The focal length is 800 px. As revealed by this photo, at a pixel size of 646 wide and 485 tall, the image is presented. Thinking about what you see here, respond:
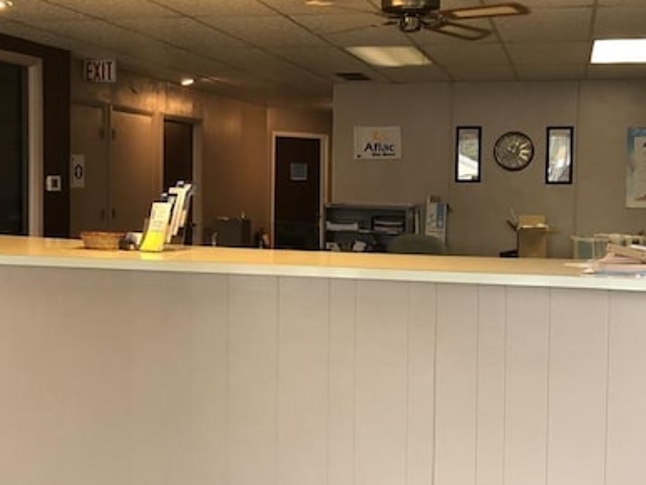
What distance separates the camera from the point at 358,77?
715 cm

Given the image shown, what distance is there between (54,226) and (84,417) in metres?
3.53

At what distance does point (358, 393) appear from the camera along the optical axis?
9.12 ft

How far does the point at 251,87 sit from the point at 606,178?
3616 mm

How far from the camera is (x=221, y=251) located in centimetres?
336

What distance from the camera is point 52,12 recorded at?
480 centimetres

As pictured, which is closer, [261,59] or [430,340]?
[430,340]

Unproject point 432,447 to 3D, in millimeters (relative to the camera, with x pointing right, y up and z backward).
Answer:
(375, -698, -2713)

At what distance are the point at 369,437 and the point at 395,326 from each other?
0.40 m

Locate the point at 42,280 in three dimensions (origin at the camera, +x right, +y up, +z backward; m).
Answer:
(-1.05, -0.14, -3.11)

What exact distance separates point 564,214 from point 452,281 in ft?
15.5

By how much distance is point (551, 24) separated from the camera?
15.0 ft

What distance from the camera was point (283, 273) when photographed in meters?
2.79

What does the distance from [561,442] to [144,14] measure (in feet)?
11.3

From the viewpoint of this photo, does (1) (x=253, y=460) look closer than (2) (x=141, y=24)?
Yes

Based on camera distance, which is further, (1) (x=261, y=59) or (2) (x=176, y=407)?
(1) (x=261, y=59)

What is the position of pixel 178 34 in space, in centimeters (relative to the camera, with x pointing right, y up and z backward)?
(-95, 137, -531)

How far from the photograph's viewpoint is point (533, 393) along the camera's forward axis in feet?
8.58

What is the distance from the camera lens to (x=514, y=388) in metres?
2.63

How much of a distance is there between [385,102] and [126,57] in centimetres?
239

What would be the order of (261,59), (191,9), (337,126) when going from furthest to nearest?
(337,126)
(261,59)
(191,9)

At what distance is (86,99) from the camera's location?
6823 mm

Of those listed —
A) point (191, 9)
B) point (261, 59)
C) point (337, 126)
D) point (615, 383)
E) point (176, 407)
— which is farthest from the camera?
point (337, 126)
